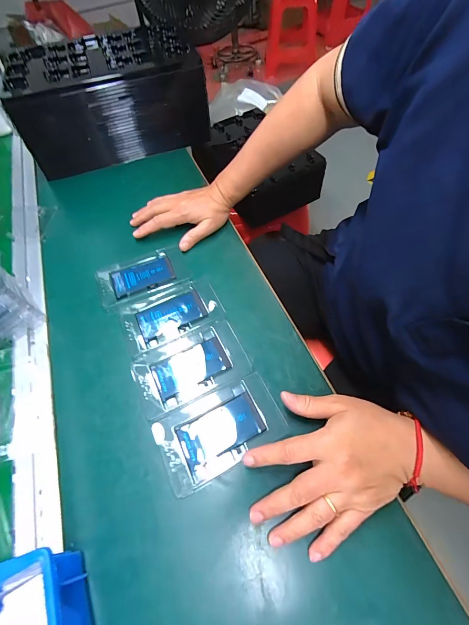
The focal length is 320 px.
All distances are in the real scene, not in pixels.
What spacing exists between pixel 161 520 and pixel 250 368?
16.5cm

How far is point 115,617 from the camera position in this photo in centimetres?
28.6

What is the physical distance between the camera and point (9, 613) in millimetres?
278

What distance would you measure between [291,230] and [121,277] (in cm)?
30.3

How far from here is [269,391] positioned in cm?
36.6

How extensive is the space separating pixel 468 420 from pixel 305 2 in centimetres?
285.8

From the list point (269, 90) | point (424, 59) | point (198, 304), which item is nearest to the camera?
point (424, 59)

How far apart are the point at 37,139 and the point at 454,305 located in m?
0.642

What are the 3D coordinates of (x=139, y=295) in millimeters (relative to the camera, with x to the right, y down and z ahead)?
(-131, -26, 433)

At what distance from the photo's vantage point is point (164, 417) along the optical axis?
35.3 centimetres

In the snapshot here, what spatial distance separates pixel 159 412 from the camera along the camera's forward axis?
356mm

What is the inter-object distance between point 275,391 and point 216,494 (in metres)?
0.114

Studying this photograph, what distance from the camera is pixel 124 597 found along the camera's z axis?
290 mm

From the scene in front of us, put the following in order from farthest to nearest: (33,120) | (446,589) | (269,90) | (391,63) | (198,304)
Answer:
(269,90) > (33,120) > (198,304) > (446,589) > (391,63)

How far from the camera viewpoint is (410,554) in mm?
301

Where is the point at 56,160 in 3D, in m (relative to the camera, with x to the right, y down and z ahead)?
(-0.327, -0.281, 0.546)

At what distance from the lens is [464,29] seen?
165mm

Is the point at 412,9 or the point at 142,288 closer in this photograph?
the point at 412,9

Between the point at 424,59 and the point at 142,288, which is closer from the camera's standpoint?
the point at 424,59

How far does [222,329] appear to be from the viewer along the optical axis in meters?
0.405

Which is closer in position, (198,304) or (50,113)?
(198,304)

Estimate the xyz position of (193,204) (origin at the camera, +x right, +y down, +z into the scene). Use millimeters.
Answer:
(-64, -171, 471)

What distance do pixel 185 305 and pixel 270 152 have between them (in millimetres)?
241
